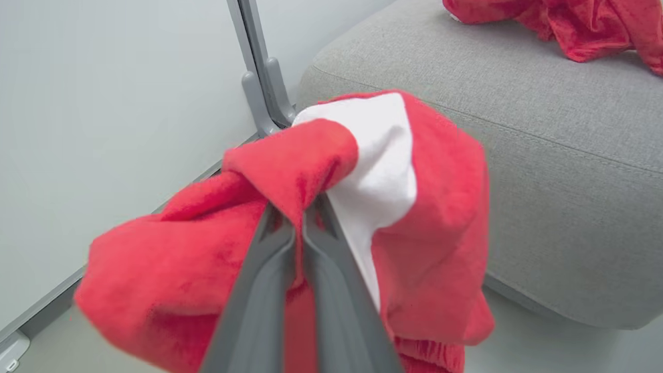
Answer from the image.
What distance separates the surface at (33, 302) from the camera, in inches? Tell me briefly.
From the viewpoint of this photo, the surface at (33, 302) is 22.0 inches away.
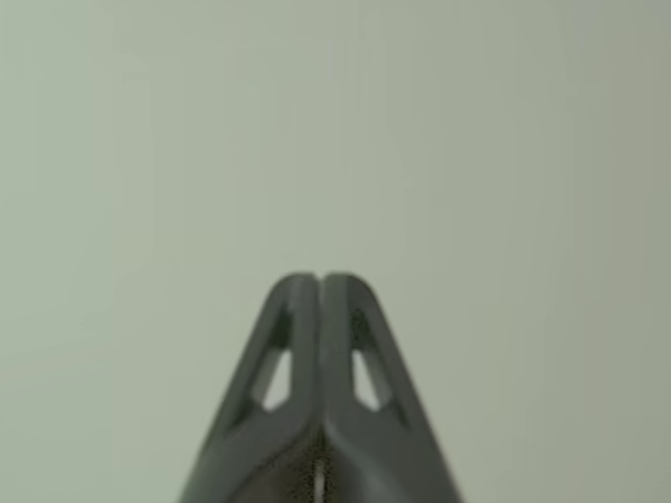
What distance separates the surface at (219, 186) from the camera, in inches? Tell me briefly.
From the viewpoint of this photo, the surface at (219, 186) is 29.7 inches away.
